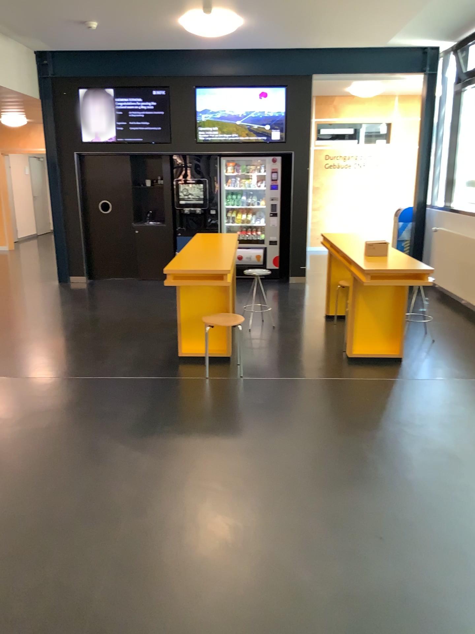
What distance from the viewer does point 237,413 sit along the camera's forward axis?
361 centimetres

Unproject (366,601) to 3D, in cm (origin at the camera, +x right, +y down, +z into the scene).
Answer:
(50, 112, 202)

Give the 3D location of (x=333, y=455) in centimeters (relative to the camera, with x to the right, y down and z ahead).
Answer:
(57, 85, 306)

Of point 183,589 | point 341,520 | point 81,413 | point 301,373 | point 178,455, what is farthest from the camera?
point 301,373

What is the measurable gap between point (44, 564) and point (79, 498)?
463mm

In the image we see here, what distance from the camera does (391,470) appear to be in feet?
9.53

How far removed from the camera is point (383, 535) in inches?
93.7

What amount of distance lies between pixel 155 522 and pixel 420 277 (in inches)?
104

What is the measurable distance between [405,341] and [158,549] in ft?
11.2

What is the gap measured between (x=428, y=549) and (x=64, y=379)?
2925 mm

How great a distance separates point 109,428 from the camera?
3.38m

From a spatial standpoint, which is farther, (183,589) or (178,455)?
(178,455)

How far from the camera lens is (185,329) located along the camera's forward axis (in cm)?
461

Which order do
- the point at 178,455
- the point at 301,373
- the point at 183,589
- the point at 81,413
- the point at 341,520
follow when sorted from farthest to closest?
1. the point at 301,373
2. the point at 81,413
3. the point at 178,455
4. the point at 341,520
5. the point at 183,589

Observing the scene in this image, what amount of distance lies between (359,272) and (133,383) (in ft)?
6.35

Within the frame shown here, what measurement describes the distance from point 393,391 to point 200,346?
1.67 meters

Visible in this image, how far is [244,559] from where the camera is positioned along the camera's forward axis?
7.31ft

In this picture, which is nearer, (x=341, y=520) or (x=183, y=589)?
(x=183, y=589)

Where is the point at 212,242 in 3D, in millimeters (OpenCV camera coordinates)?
(-188, -532, 4156)

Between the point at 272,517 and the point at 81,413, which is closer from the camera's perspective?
the point at 272,517

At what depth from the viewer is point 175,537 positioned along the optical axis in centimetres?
237

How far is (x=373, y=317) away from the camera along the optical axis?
4492 mm

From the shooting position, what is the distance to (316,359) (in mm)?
4633
